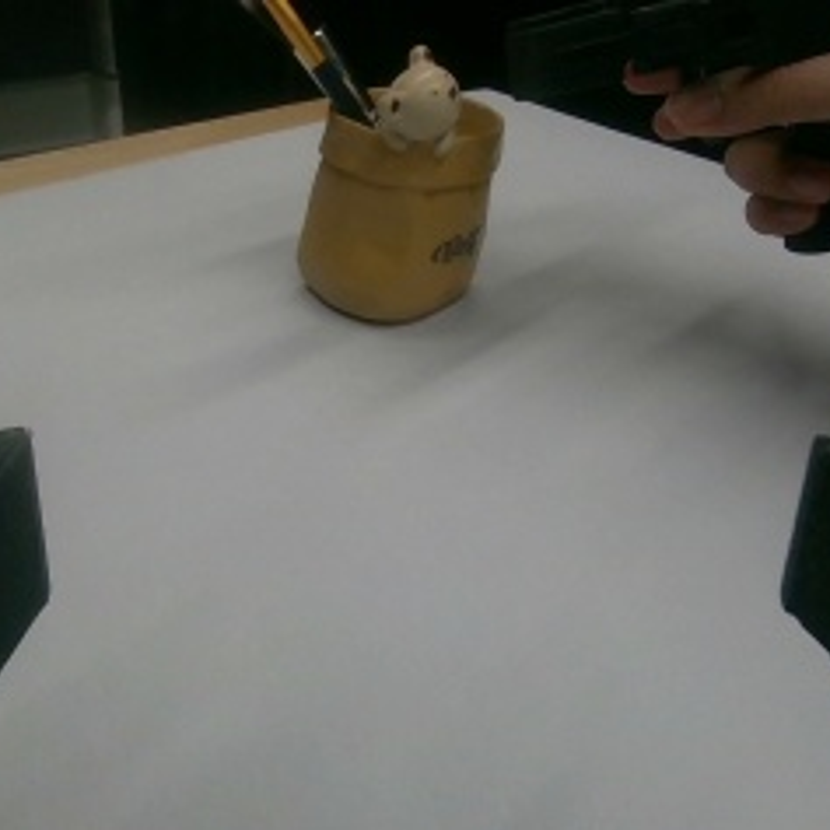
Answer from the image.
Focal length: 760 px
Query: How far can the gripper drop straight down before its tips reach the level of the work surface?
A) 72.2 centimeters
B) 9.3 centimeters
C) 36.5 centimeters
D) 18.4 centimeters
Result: B) 9.3 centimeters
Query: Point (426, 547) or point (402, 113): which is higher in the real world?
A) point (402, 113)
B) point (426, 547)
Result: A) point (402, 113)
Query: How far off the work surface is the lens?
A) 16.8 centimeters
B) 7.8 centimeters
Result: A) 16.8 centimeters
